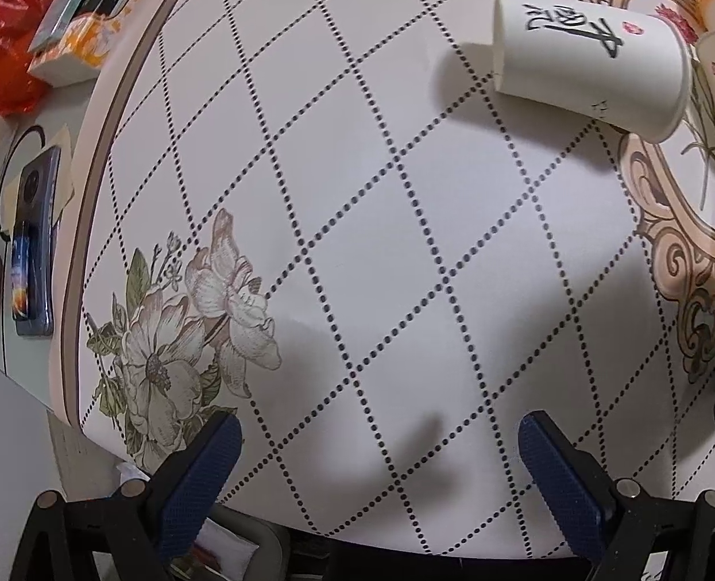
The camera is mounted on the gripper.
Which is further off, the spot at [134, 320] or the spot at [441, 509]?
spot at [134, 320]
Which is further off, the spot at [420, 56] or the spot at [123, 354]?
spot at [123, 354]
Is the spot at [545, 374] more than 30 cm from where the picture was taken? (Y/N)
N
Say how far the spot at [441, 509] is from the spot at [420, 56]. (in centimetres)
24.5
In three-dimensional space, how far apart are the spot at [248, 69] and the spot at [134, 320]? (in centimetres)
16.5
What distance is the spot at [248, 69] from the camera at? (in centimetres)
17.3
